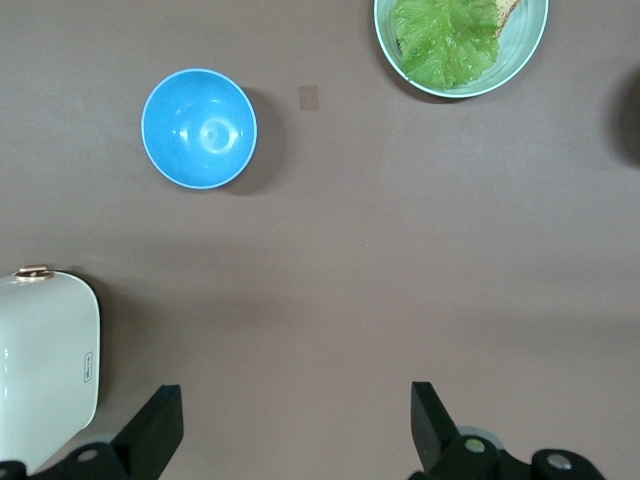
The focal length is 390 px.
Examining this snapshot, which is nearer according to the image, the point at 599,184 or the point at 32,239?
the point at 599,184

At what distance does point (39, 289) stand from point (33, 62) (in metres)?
0.291

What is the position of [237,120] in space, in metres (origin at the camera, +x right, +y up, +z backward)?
(-0.105, 0.152, -0.476)

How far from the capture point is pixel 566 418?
1.758 ft

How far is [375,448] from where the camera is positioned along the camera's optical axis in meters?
0.554

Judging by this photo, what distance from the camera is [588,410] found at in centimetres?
53.3

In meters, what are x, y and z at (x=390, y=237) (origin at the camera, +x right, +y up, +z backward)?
(0.088, 0.009, -0.508)

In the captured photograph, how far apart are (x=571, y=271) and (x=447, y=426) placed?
19.10 inches

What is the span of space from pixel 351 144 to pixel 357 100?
0.178ft

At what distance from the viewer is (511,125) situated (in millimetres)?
481

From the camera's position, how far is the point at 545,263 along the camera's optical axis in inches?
19.87

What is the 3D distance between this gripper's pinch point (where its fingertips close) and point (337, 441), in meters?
0.450

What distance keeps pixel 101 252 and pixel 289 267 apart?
0.259 metres

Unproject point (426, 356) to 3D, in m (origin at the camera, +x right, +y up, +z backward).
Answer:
(0.142, -0.154, -0.530)

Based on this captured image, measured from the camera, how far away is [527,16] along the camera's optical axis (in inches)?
17.67

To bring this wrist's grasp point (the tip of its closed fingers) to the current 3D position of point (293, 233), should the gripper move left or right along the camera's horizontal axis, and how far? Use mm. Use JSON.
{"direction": "left", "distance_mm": 29}

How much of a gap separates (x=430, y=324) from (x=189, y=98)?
0.422 m

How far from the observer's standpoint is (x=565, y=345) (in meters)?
0.520

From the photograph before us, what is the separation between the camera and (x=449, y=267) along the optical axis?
0.510 m

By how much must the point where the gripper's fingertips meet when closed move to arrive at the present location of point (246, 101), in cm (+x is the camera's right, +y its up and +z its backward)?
(-7.6, 22.3, -27.1)

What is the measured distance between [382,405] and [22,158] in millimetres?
593

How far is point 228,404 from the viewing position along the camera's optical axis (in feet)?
1.814

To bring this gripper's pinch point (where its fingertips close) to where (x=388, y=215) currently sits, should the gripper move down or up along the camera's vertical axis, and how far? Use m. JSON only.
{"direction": "up", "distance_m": 0.100}

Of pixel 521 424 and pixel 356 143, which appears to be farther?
pixel 521 424
